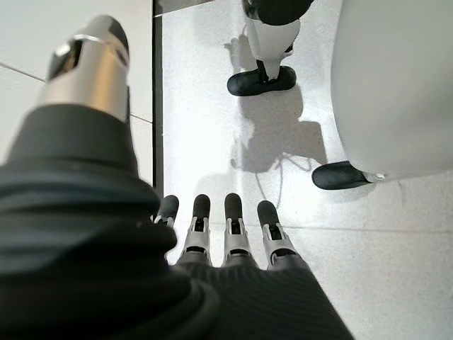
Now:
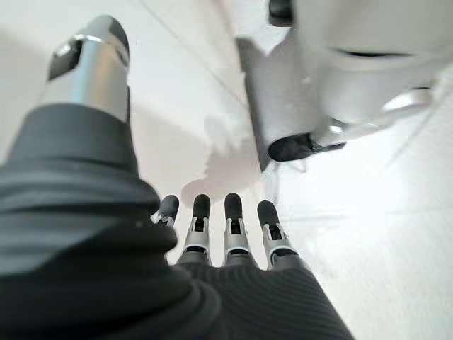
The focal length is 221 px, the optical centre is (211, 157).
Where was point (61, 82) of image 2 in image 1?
on the gripper
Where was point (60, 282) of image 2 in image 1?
on the gripper
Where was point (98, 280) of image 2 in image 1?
on the gripper
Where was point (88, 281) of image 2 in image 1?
on the gripper
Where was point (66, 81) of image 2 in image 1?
on the gripper
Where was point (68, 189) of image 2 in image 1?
on the gripper
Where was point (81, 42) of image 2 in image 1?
on the gripper
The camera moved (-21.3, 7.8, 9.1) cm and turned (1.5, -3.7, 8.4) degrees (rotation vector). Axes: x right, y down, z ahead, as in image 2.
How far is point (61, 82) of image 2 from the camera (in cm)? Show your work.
Same point in image 1: it moves with the camera, so can't triangulate
Depth ≈ 6.2 cm
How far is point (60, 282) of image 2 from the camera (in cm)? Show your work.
Same point in image 1: it moves with the camera, so can't triangulate
Depth ≈ 4.5 cm
